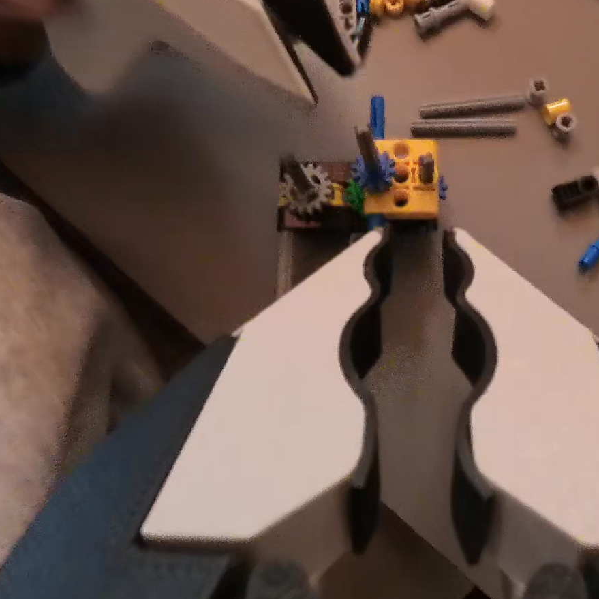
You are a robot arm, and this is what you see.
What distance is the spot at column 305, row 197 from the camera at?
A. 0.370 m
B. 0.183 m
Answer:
B
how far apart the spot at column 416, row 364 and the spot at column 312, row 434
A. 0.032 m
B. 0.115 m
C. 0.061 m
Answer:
B
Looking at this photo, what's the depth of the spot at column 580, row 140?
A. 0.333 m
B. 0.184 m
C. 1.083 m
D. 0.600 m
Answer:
B
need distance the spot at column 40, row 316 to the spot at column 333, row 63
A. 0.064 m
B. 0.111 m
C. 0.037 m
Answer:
B
